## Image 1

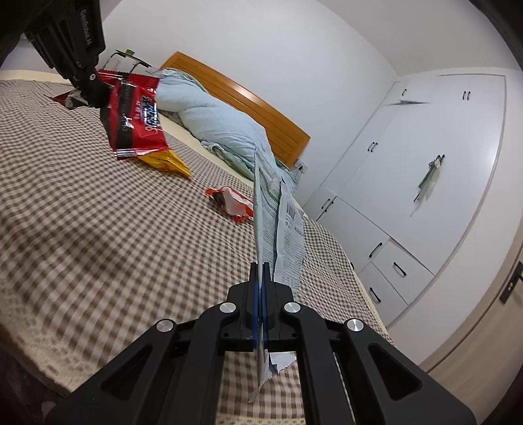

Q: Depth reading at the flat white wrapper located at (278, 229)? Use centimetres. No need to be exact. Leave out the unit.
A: 14
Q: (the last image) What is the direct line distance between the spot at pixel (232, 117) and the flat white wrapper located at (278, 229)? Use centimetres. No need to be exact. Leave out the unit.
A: 122
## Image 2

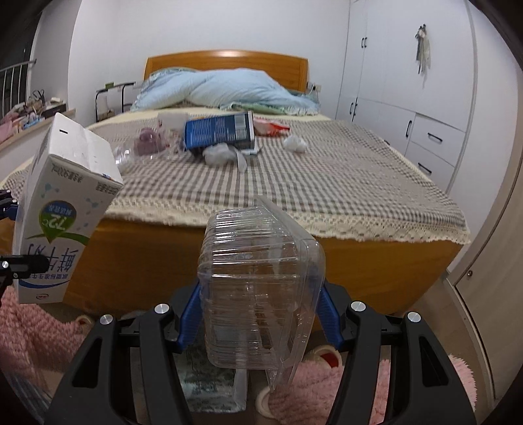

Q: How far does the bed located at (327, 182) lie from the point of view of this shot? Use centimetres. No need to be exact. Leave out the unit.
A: 35
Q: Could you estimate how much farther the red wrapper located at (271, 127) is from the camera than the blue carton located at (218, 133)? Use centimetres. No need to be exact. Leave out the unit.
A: 22
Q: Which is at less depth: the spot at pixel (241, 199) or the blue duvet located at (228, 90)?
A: spot at pixel (241, 199)
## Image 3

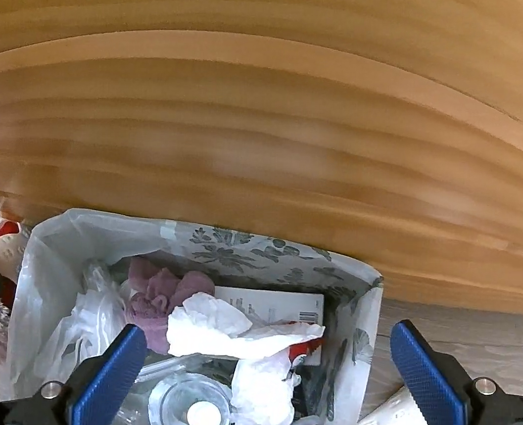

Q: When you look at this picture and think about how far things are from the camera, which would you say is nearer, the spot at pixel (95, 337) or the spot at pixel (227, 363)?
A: spot at pixel (95, 337)
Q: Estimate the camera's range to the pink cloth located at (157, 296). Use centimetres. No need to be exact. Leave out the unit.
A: 23
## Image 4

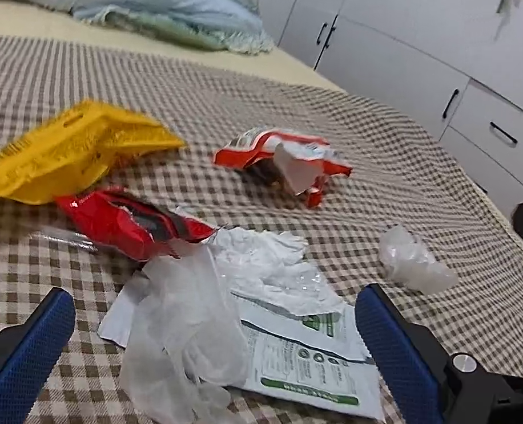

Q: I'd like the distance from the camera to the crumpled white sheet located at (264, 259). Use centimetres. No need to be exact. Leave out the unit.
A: 24
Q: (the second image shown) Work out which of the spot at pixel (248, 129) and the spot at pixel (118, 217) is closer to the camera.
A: spot at pixel (118, 217)
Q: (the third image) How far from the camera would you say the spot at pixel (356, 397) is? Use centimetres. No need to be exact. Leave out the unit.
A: 16
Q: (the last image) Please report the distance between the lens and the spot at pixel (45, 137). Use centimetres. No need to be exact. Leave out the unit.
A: 21
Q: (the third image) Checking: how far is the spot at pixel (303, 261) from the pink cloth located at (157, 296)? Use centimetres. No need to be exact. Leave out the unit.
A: 12
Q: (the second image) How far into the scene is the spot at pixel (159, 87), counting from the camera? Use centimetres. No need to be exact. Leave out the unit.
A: 134
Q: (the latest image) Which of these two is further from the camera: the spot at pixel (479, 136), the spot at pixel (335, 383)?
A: spot at pixel (479, 136)
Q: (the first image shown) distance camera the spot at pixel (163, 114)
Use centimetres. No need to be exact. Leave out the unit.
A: 125
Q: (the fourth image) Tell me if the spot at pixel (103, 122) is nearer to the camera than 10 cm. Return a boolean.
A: False
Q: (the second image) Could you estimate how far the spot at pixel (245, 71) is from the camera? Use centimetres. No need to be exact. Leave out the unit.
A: 119
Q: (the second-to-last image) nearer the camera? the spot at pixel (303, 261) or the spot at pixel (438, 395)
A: spot at pixel (438, 395)
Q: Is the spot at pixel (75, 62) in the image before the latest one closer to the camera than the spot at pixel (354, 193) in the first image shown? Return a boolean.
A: True
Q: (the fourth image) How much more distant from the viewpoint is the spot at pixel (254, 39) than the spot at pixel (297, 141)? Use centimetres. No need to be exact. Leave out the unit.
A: 62
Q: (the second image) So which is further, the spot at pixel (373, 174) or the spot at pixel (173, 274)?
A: spot at pixel (373, 174)
